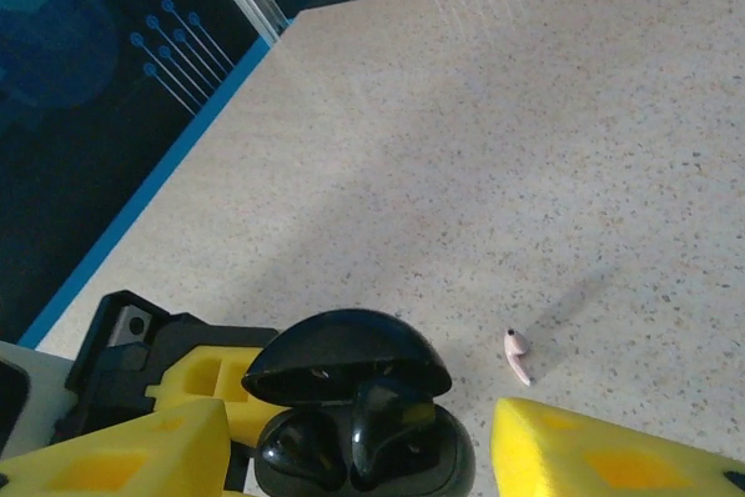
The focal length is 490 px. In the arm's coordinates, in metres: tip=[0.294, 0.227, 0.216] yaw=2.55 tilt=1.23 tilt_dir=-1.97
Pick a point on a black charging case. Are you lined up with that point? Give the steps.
Black charging case: pixel (381, 495)
Where the gripper would land if it went straight down: (366, 427)
Offset right in the image ≈ -0.002 m
Offset up in the image ≈ -0.009 m
Image right, in the arm's axes = (cos(yaw), sin(yaw)) = (cos(2.55), sin(2.55)) = (-0.830, 0.558)
Image up, in the arm's axes = (-sin(yaw), cos(yaw)) = (-0.558, -0.830)
Move = offset right · image right + offset up · image up = -0.002 · (-0.830, 0.558) + (-0.009) · (-0.558, -0.830) = (0.007, 0.006) m
Goal = tip + move = (0.294, 0.227) + (0.007, 0.006) = (0.301, 0.233) m
Length of the move = √(0.007² + 0.006²) = 0.009 m
Lined up (within 0.02 m)? 0.009 < 0.02, so yes
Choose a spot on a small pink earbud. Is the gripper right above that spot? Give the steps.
Small pink earbud: pixel (518, 354)
Where the gripper would land if it went straight down: (366, 427)
Offset right in the image ≈ 0.002 m
Offset up in the image ≈ 0.106 m
Image right, in the arm's axes = (cos(yaw), sin(yaw)) = (cos(2.55), sin(2.55)) = (-0.830, 0.558)
Image up, in the arm's axes = (-sin(yaw), cos(yaw)) = (-0.558, -0.830)
Move = offset right · image right + offset up · image up = 0.002 · (-0.830, 0.558) + 0.106 · (-0.558, -0.830) = (-0.061, -0.087) m
Goal = tip + move = (0.294, 0.227) + (-0.061, -0.087) = (0.233, 0.140) m
Length of the move = √((-0.061)² + (-0.087)²) = 0.106 m
Lined up (within 0.02 m)? 0.106 ≥ 0.02, so no
